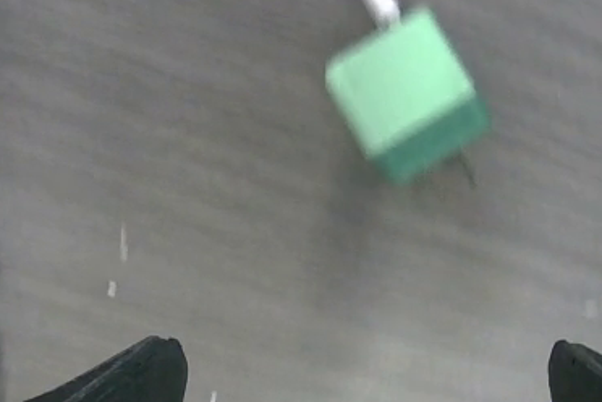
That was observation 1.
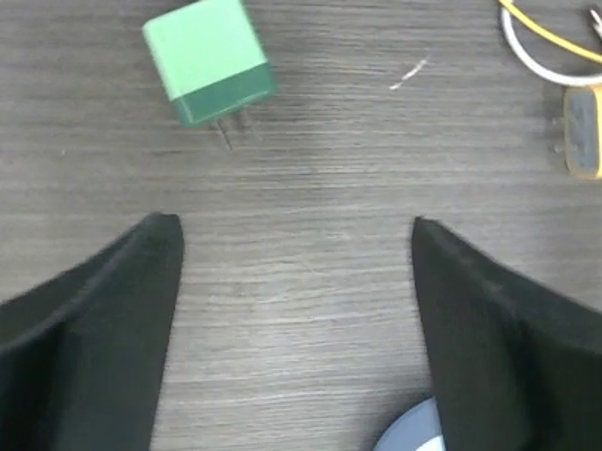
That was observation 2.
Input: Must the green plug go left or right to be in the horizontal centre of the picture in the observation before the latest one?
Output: left
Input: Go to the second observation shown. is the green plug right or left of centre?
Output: left
